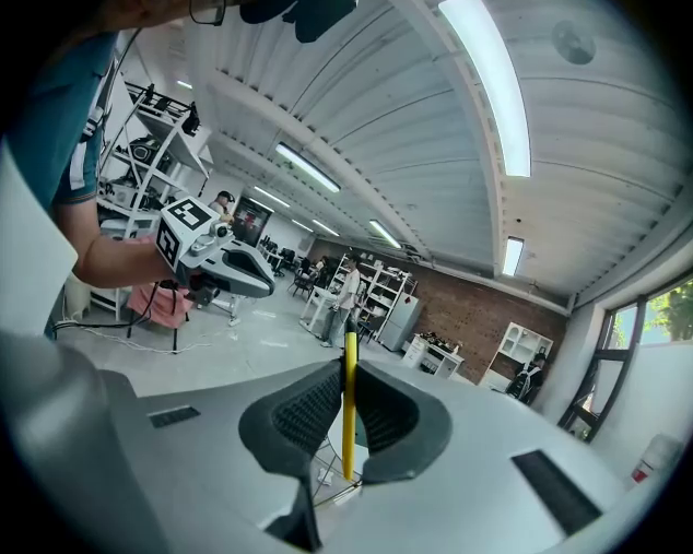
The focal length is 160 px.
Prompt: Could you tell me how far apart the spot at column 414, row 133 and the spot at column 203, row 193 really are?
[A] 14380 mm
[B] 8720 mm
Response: B

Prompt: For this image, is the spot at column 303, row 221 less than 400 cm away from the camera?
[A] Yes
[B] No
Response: B

